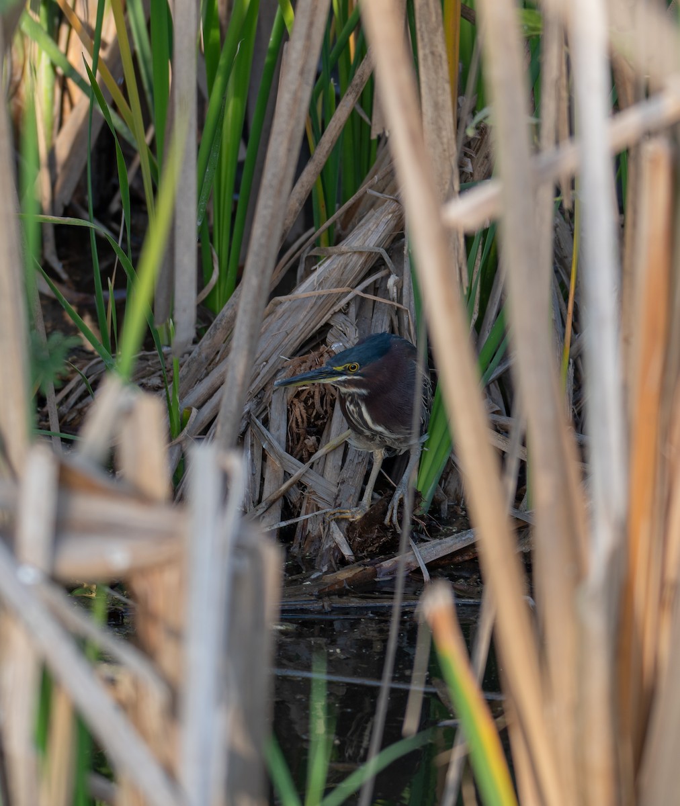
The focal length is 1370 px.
Q: Estimate how far the dried reed stalk at column 644, row 438 lies from the green grass blade at column 254, row 144 in the physical scene. (in meters)
A: 0.70
Q: In the real world, how wide is the green grass blade at column 254, row 144, in meters?
A: 0.01
Q: What's the depth to the green heron, in meters?
A: 1.38
Q: Before I pick it up, is the dried reed stalk at column 644, row 438 wider than 0.038 m?
A: no
